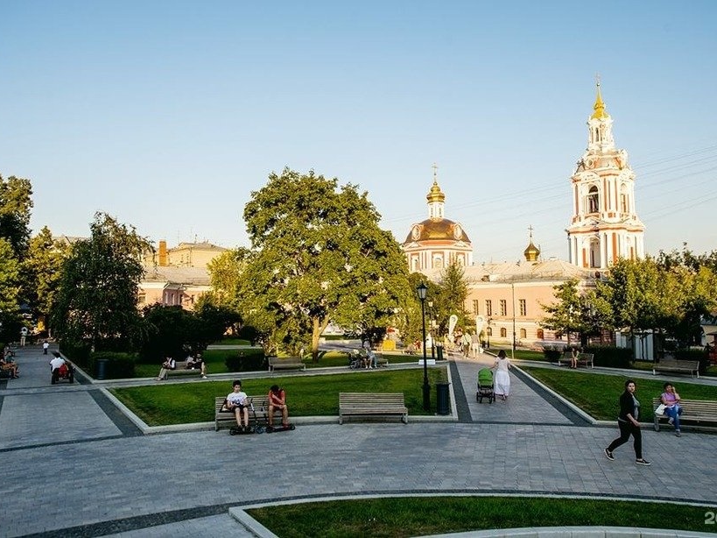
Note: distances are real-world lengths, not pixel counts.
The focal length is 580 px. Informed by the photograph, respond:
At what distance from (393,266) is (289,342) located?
7.98 m

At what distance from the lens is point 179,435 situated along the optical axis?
49.8 ft

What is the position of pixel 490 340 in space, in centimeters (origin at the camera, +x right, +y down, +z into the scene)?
(1516, 819, 6676)

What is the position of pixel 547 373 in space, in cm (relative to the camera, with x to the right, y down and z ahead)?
(977, 541, 3013)

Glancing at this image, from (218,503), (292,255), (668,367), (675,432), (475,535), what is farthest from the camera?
(292,255)

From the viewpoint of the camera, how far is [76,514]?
9.27m

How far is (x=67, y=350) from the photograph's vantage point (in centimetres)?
3900

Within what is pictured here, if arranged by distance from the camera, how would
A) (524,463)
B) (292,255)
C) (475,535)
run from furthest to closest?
(292,255) → (524,463) → (475,535)

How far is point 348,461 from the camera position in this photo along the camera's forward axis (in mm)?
12490

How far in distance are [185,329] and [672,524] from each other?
3272cm

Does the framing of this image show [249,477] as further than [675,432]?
No

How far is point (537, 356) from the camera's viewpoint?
148 ft

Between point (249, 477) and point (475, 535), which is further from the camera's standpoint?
point (249, 477)

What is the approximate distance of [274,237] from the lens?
1347 inches

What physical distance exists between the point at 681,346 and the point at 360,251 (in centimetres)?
2644

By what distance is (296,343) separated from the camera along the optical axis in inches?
1352

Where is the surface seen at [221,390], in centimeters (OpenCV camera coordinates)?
(-547, 486, 2315)

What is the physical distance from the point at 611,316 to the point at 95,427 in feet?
116

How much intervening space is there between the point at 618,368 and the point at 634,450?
22916 mm

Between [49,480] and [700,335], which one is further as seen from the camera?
[700,335]

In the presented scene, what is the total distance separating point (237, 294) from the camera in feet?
113

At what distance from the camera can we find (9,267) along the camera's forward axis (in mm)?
46513

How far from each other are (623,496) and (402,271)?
27298 mm
